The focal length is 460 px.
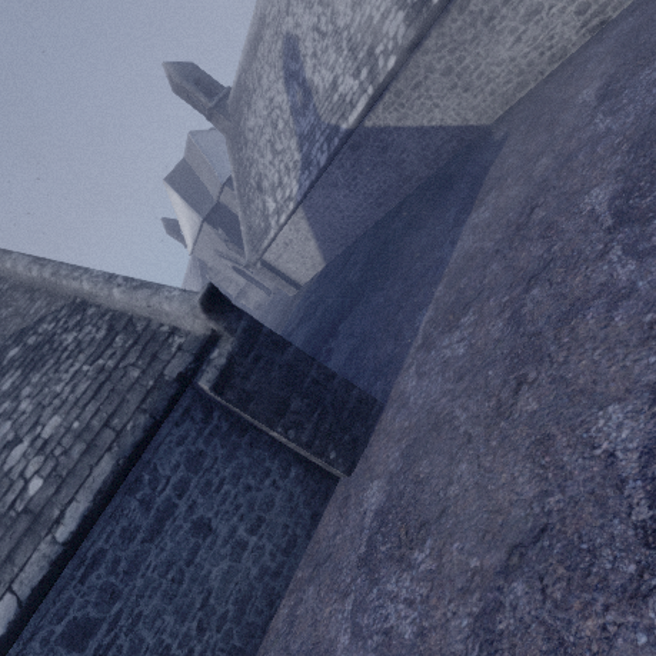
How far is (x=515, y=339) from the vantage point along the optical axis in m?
5.31

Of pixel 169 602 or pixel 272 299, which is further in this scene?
pixel 272 299

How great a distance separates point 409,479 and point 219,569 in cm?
293

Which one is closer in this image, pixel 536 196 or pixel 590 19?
pixel 536 196

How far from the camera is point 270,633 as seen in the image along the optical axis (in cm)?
625

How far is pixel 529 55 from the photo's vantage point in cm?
985

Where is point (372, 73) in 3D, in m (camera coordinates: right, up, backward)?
(1.23, 7.06, -12.35)

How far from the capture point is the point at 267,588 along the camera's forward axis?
6.49 meters

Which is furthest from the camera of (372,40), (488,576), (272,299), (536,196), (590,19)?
(272,299)

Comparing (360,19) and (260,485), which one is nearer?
(260,485)

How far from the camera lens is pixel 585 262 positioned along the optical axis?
501cm

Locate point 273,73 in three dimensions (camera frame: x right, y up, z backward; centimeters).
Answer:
(-225, 1064, -1869)

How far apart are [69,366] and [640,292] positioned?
7691 mm

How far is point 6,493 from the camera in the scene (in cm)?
631

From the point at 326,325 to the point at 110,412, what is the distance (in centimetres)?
847

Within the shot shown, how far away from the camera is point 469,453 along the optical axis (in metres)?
4.85

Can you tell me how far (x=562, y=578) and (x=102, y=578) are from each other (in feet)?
17.3

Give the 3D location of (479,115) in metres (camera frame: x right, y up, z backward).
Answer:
(3.96, 5.57, -11.65)

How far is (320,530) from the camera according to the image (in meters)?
6.72

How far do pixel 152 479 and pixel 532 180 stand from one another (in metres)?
7.36

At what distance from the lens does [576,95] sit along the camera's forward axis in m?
7.93

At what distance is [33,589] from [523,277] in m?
6.95

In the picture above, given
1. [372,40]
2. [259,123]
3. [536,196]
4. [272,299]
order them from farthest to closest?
[272,299] > [259,123] > [372,40] > [536,196]
